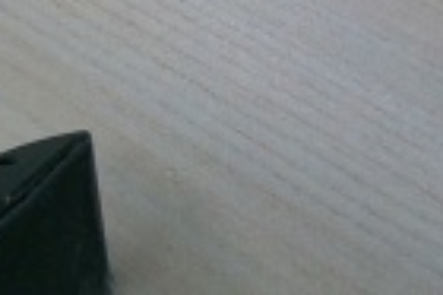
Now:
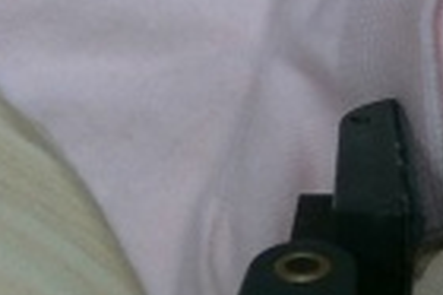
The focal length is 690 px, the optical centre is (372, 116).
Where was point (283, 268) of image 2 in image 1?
on the gripper
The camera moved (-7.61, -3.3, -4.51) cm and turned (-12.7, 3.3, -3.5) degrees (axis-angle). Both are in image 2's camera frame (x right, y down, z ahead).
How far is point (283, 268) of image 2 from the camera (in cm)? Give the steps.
In image 1: it moves with the camera, so can't triangulate
Depth: about 7.0 cm
